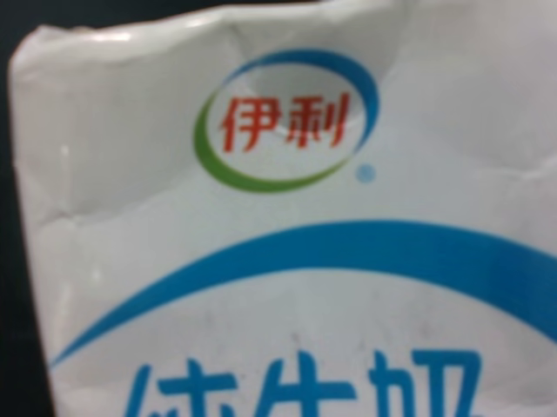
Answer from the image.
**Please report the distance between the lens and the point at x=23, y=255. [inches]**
14 in

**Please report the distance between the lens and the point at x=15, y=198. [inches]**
15 in

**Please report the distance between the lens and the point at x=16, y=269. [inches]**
14 in

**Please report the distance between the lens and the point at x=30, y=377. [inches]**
13 in

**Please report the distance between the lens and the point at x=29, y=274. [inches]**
14 in

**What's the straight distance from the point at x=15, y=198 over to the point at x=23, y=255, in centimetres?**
4 cm

